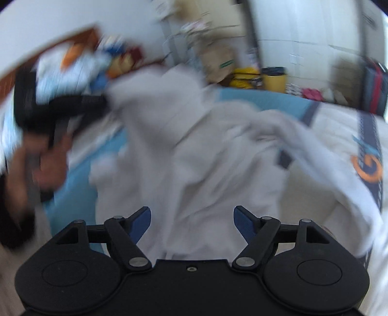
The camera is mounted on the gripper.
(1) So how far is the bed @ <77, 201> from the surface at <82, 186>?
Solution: 5.9 cm.
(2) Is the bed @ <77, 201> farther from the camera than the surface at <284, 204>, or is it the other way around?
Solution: The bed @ <77, 201>.
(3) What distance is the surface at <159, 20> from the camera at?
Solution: 151.3 cm.
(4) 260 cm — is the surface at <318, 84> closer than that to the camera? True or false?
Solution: True.
